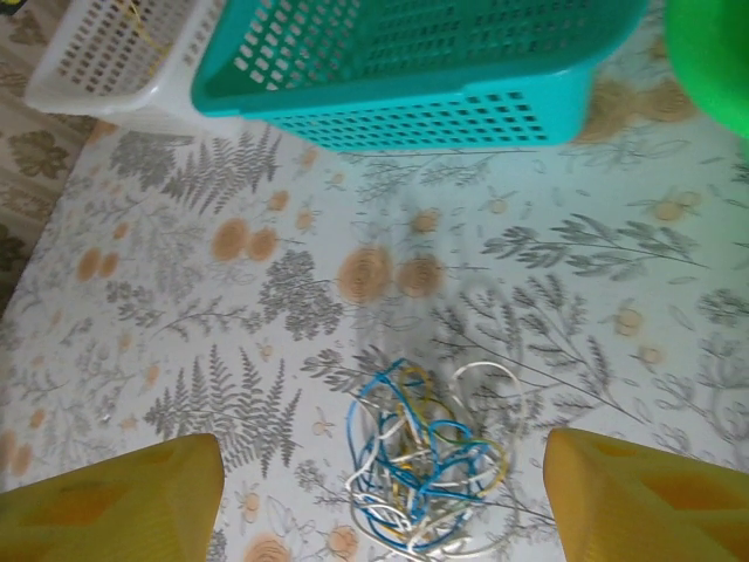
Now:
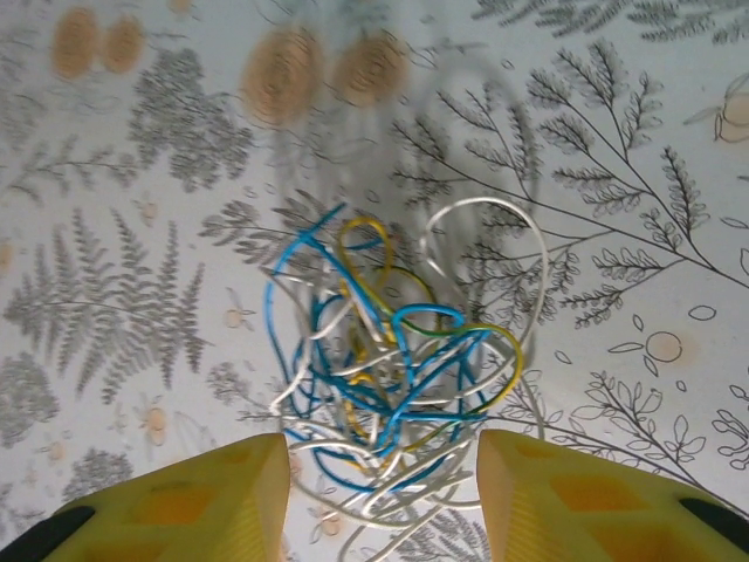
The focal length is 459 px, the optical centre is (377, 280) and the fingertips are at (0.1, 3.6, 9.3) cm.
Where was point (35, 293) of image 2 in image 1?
[172, 402]
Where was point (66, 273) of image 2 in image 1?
[198, 389]
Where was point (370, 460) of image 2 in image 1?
[406, 525]
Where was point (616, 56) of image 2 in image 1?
[561, 282]
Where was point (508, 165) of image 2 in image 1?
[501, 339]
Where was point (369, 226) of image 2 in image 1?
[416, 372]
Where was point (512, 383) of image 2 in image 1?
[499, 477]
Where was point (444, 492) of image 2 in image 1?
[455, 546]
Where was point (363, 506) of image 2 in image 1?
[400, 560]
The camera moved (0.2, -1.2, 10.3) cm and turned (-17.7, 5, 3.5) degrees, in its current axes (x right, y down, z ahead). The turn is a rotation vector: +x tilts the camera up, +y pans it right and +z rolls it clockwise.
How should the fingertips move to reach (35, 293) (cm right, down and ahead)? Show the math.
Same point in image 1: (172, 402)
Lens distortion: small
Without the rotation = (172, 402) rotated by (17.7, -5, -3.5) degrees = (134, 273)
Disparity in x = 134 − 35 = 99 px
Pixels from centre = 134 − 377 = -243 px
Depth = (focal length × move right − pixels from centre × move ahead) / disparity = (459 × 0.2 − (-243) × 10.3) / 99 = (91.8 − (-2502.9)) / 99 = 2594.7 / 99 = 26.2 cm
Right of the camera ≈ -19.9 cm
Down from the camera ≈ 0.7 cm
Offset = (right, down, depth) − fingertips = (-19.9, 0.7, 26.2) − (0.1, 3.6, 9.3) = (-20.0, -2.9, 16.9) cm
Between the fingers? no
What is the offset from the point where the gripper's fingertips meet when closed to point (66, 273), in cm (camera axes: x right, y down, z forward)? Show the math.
Same point in image 1: (198, 389)
Lens distortion: small
Without the rotation = (198, 389) rotated by (17.7, -5, -3.5) degrees = (159, 259)
Disparity in x = 159 − 66 = 93 px
Pixels from centre = 159 − 377 = -218 px
Depth = (focal length × move right − pixels from centre × move ahead) / disparity = (459 × 0.2 − (-218) × 10.3) / 93 = (91.8 − (-2245.4)) / 93 = 2337.2 / 93 = 25.1 cm
Right of the camera ≈ -17.3 cm
Down from the camera ≈ -0.4 cm
Offset = (right, down, depth) − fingertips = (-17.3, -0.4, 25.1) − (0.1, 3.6, 9.3) = (-17.4, -4.0, 15.8) cm
Between the fingers? no
